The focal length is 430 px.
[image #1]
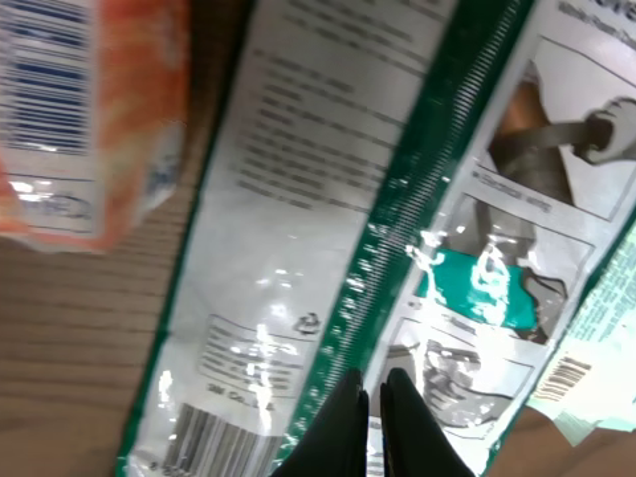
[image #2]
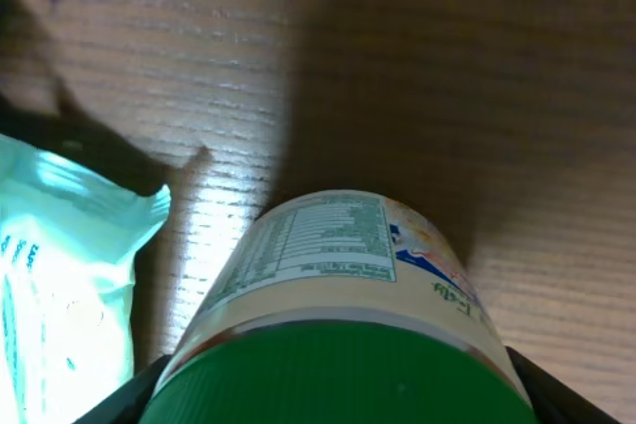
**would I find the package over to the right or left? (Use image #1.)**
Left

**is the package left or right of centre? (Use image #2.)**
Left

